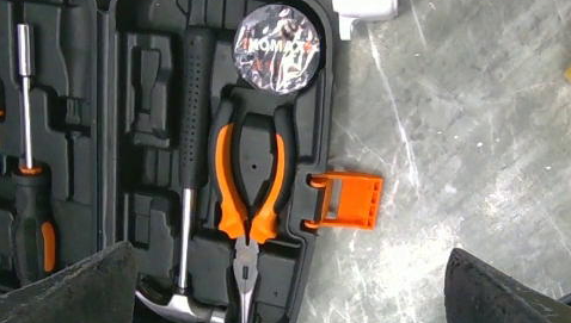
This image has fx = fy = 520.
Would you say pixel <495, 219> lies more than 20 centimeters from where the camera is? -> Yes
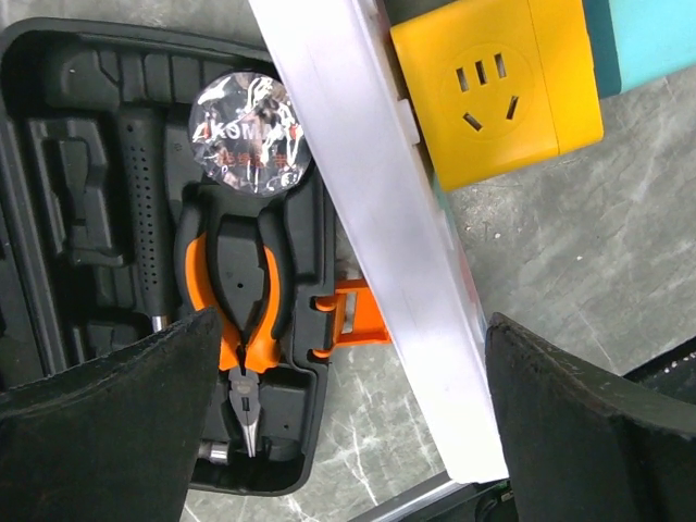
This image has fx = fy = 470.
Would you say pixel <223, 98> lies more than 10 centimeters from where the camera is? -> Yes
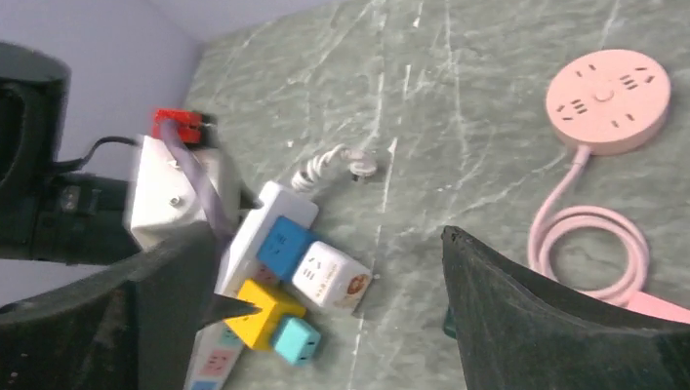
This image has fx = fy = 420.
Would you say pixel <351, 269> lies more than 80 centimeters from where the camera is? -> No
